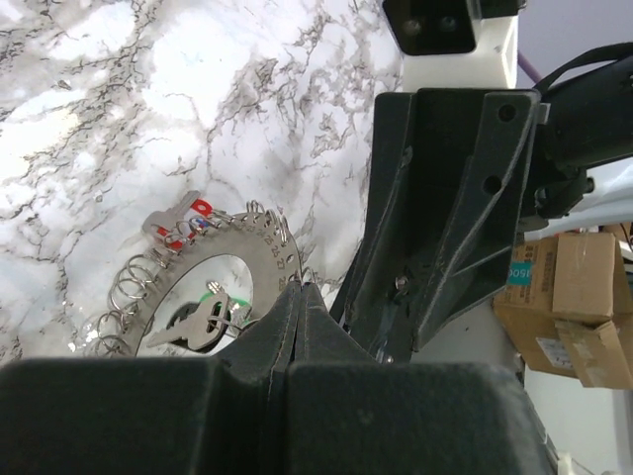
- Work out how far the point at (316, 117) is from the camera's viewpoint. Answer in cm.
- Close to 41.9 cm.
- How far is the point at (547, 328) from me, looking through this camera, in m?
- 0.708 m.
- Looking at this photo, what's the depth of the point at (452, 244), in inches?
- It's about 6.9 in away.
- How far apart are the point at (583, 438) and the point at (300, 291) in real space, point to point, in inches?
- They're about 52.5 in apart.
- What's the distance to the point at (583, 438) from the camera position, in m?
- I'd say 1.088 m.
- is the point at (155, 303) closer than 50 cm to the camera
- Yes
